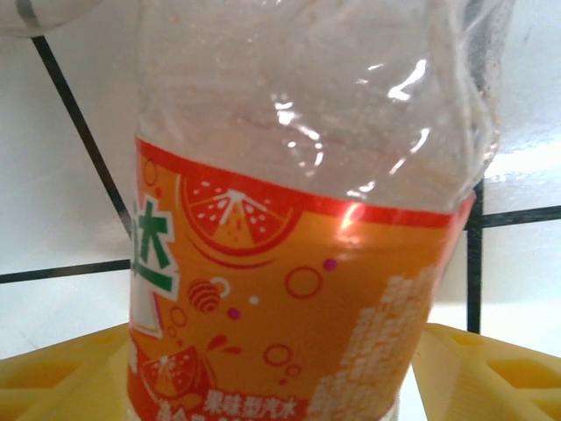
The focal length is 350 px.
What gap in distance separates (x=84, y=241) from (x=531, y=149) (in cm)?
13.1

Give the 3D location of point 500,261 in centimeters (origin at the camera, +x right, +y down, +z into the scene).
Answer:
(6.1, 1.4, 9.5)

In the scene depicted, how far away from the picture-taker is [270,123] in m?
0.081

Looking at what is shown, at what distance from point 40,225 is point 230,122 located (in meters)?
0.081

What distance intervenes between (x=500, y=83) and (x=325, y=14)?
0.041 metres

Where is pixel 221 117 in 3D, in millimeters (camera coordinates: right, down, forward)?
(-14, -22, 82)

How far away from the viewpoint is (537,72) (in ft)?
0.238

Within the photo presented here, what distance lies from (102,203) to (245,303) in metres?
0.072

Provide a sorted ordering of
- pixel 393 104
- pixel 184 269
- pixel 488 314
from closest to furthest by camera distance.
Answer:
1. pixel 184 269
2. pixel 393 104
3. pixel 488 314

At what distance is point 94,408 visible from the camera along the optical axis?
0.215 ft

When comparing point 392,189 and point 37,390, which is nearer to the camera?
point 37,390

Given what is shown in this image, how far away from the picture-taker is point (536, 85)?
7.4 centimetres

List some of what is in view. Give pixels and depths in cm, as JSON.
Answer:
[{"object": "orange label", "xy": [298, 264], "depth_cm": 5.6}]

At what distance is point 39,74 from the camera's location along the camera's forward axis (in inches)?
3.56

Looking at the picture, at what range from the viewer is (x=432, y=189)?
85 mm

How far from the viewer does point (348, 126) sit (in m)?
0.080

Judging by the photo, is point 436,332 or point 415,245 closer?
point 415,245

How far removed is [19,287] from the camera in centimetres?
13.2
